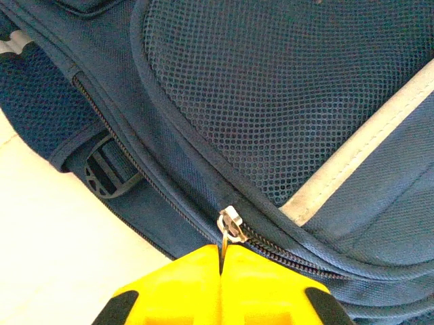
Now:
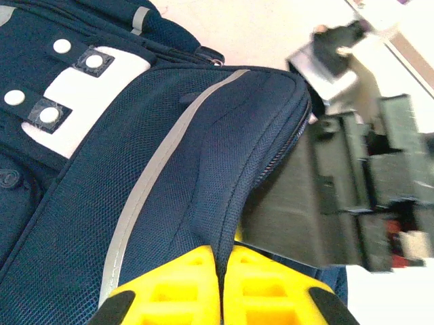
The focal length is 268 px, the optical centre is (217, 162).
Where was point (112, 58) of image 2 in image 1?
out of view
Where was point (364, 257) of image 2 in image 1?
moved
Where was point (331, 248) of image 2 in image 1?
out of view
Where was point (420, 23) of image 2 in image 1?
out of view
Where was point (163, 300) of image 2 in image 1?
on the gripper
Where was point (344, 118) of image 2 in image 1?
out of view
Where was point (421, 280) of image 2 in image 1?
out of view
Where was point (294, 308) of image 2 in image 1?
on the gripper
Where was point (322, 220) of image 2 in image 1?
out of view
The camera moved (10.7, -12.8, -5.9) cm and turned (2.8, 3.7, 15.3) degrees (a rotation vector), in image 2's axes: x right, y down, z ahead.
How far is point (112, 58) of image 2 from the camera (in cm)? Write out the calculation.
Same point in image 1: out of view, so can't triangulate
Estimated depth ≈ 23.2 cm
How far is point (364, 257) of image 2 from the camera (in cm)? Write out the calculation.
Same point in image 1: it moved, so can't triangulate
Estimated depth ≈ 11.2 cm
